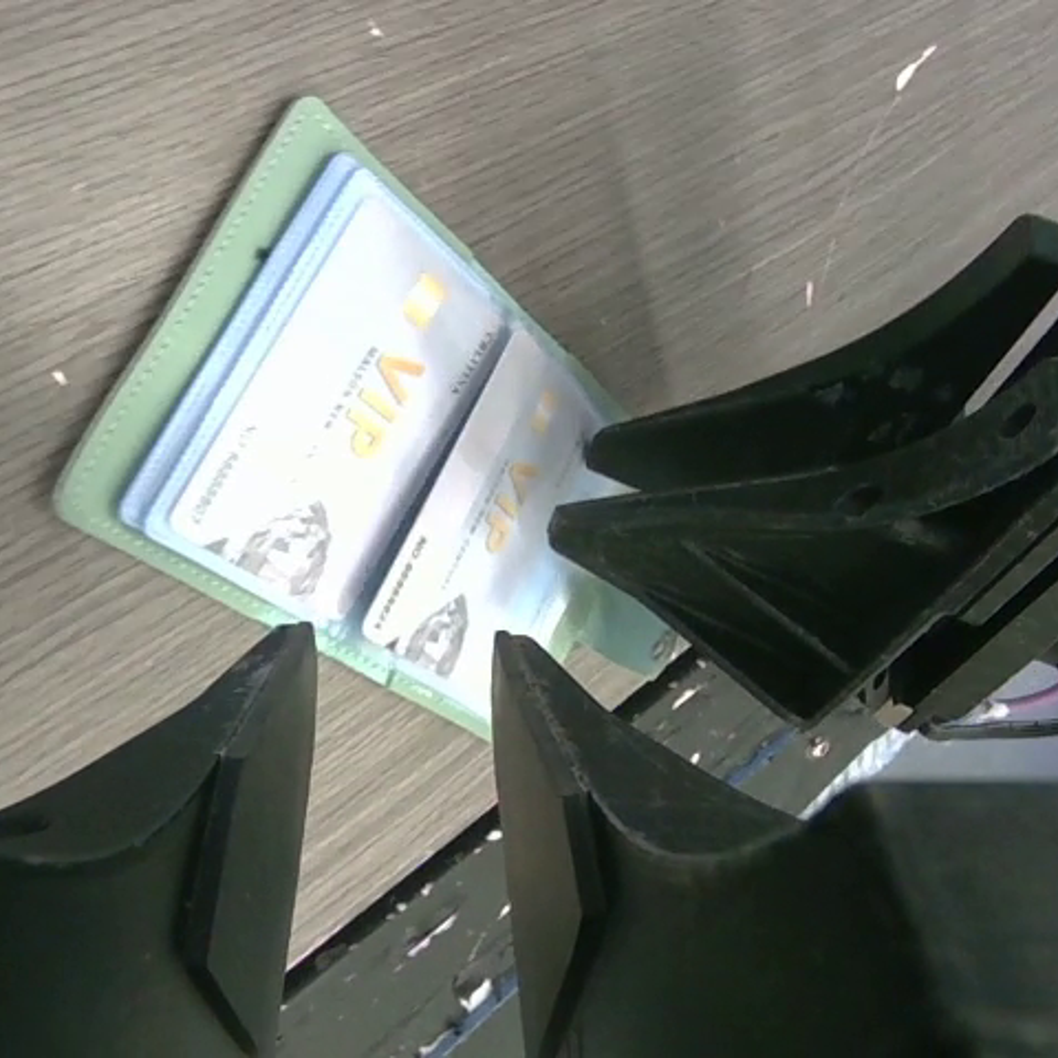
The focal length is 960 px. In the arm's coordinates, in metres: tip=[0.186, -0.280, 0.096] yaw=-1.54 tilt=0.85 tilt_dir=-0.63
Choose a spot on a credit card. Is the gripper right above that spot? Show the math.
Credit card: pixel (283, 508)
Going straight down, the gripper lands at: (206, 550)
Error right in the picture ≈ 0.019 m
Error up in the picture ≈ 0.007 m
Picture right, in the arm's axes = (cos(yaw), sin(yaw)) = (cos(-1.54), sin(-1.54)) = (0.031, -1.000)
Picture up, in the arm's axes = (-sin(yaw), cos(yaw)) = (1.000, 0.031)
Move = error right × picture right + error up × picture up = 0.019 × (0.031, -1.000) + 0.007 × (1.000, 0.031) = (0.008, -0.019) m
New position = tip + move = (0.186, -0.280) + (0.008, -0.019) = (0.194, -0.299) m
Length of the move = √(0.008² + (-0.019)²) = 0.021 m
Lined up (within 0.02 m)? 0.021 ≥ 0.02, so no
